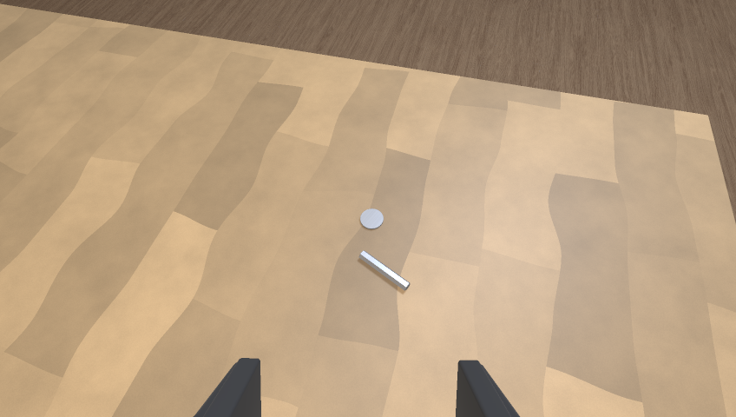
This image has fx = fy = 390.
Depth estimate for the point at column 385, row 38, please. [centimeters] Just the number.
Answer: 170.3
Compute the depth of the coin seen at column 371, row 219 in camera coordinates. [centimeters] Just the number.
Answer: 35.0
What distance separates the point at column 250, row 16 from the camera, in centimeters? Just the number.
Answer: 183.1
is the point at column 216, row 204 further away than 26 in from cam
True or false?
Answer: False.
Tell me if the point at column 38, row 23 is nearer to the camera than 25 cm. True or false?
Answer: False.
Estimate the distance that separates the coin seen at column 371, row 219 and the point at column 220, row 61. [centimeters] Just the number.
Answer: 30.2
